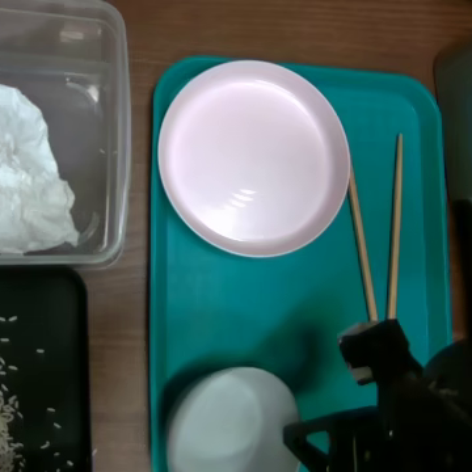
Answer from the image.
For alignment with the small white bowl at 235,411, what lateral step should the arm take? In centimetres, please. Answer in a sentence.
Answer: I'd say 3.7 centimetres to the right.
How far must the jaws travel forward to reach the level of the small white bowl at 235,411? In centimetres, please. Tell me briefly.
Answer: Close to 18.4 centimetres.
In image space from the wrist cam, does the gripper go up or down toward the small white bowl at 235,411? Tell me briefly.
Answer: Looks like down.
